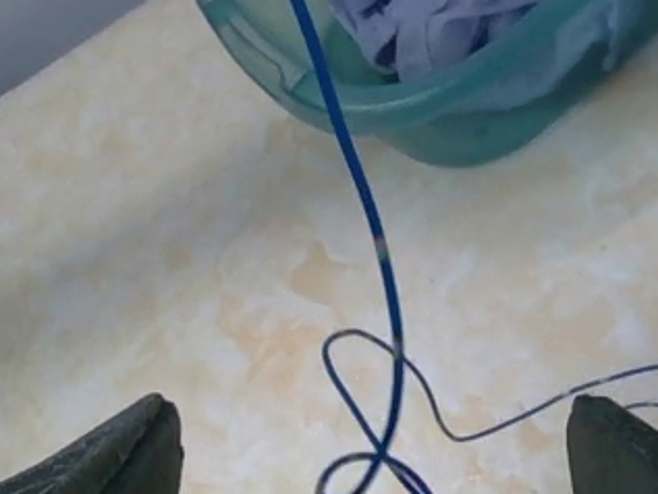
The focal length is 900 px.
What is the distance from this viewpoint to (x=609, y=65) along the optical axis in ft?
1.393

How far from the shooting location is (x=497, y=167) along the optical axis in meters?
0.439

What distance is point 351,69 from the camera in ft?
1.705

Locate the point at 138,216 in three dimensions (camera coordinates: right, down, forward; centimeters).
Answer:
(-11.3, -1.7, 55.1)

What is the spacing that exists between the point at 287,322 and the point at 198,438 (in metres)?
0.071

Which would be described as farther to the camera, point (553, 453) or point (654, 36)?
point (654, 36)

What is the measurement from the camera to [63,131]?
2.110 feet

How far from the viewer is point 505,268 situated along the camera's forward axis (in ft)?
1.324

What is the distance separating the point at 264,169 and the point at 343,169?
0.054 meters

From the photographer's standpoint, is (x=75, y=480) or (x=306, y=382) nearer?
(x=75, y=480)

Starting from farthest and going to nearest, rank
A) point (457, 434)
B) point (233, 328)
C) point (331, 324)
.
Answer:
point (233, 328) > point (331, 324) > point (457, 434)

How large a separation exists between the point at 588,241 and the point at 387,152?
0.433 ft

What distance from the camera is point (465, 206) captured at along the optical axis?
435mm

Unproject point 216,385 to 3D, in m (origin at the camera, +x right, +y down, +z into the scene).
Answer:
(-0.055, 0.069, 0.448)

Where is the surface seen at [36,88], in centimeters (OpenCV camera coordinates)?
(-21.5, -11.7, 69.1)

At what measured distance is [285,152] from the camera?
52.0 centimetres

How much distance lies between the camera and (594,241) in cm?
38.8

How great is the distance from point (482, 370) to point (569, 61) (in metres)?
0.148

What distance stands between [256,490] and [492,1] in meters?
0.253

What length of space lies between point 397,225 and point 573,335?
115 mm

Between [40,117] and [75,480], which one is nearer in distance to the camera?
[75,480]

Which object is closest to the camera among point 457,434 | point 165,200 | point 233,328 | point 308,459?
point 457,434

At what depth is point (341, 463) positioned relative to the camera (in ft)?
1.275
